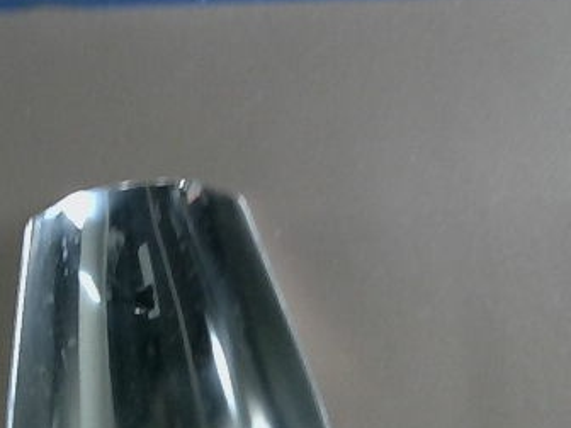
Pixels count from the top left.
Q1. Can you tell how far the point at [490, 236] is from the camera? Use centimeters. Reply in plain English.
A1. The point at [490, 236] appears at a camera distance of 29.0 cm.

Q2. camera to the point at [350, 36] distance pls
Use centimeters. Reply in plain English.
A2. The point at [350, 36] lies at roughly 28.7 cm from the camera.

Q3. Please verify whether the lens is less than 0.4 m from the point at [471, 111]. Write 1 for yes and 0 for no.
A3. 1

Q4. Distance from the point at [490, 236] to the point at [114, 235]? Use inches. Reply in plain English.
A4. Between the point at [114, 235] and the point at [490, 236], the distance is 5.2 in.

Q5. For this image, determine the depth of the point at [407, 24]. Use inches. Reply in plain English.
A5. The point at [407, 24] appears at a camera distance of 11.5 in.

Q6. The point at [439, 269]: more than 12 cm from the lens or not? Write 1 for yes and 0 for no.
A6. 1

